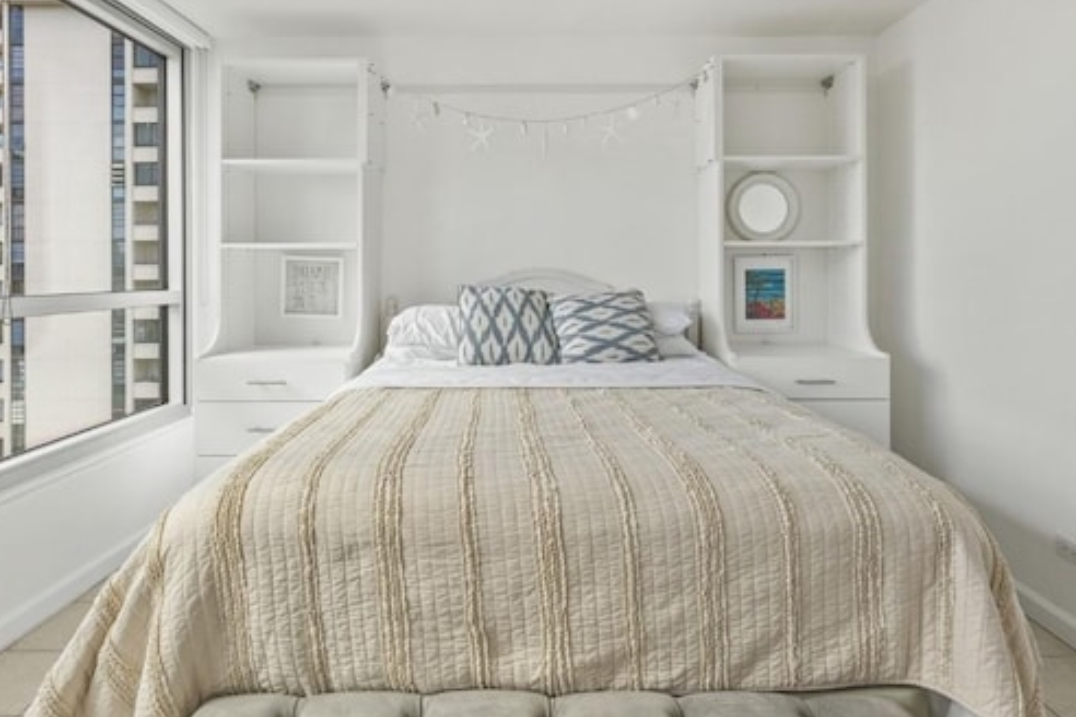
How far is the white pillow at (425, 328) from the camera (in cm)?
310.2
